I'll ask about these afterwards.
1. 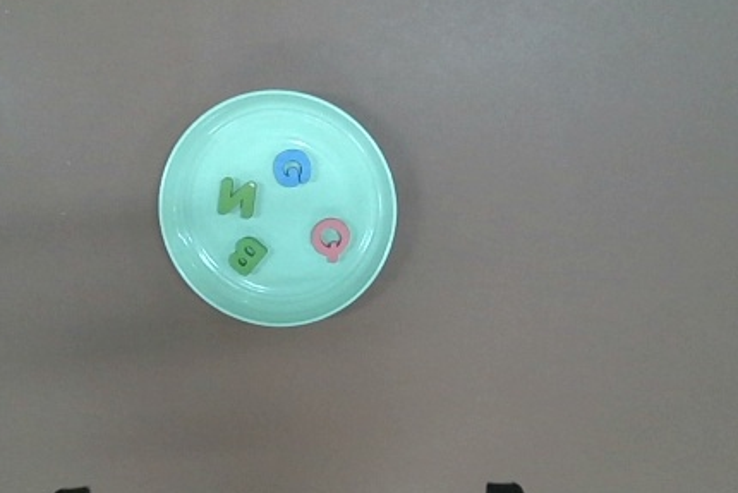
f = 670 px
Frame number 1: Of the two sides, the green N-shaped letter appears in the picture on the left.
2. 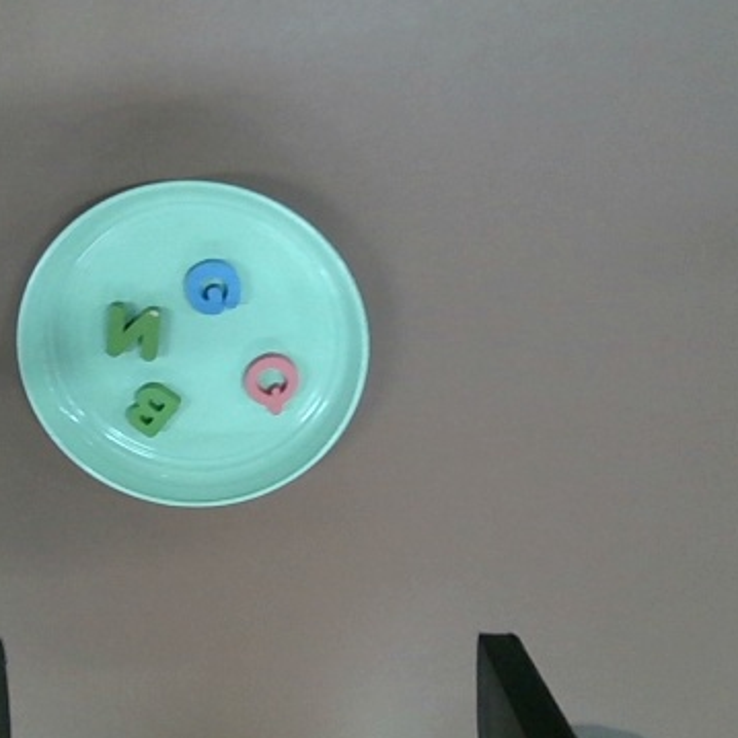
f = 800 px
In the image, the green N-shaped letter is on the left.
